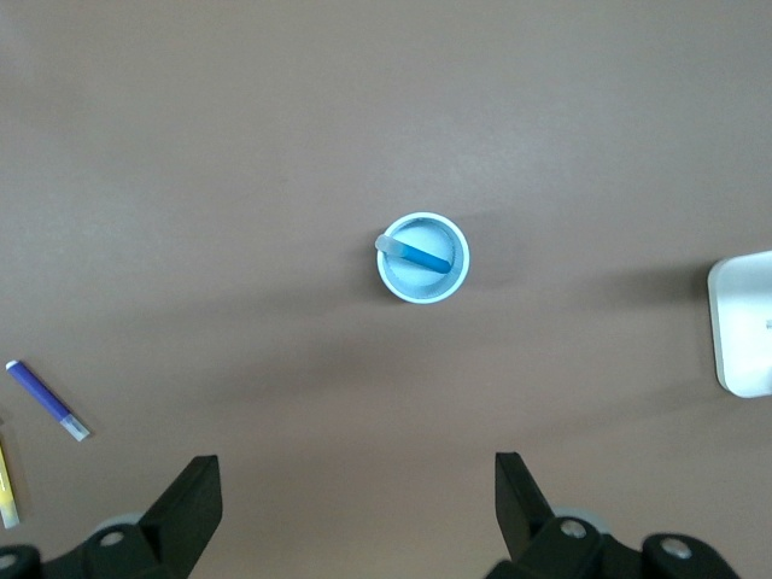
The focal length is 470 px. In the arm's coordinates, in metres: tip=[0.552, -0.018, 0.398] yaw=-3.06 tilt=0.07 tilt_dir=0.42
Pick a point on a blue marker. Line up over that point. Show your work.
Blue marker: at (421, 256)
Where the gripper would land: (398, 294)
Gap right in the picture ≈ 0.028 m
Gap up in the picture ≈ 0.048 m
Picture right, in the arm's axes = (cos(yaw), sin(yaw)) = (cos(-3.06), sin(-3.06)) = (-0.997, -0.082)
Picture up, in the arm's axes = (-sin(yaw), cos(yaw)) = (0.082, -0.997)
Move = gap right * picture right + gap up * picture up = 0.028 * (-0.997, -0.082) + 0.048 * (0.082, -0.997) = (-0.024, -0.050) m
Goal = tip + move = (0.552, -0.018) + (-0.024, -0.050) = (0.528, -0.068) m
Distance to move = sqrt((-0.024)^2 + (-0.050)^2) = 0.055 m
Lined up before moving (within 0.02 m)? 0.055 >= 0.02, so no
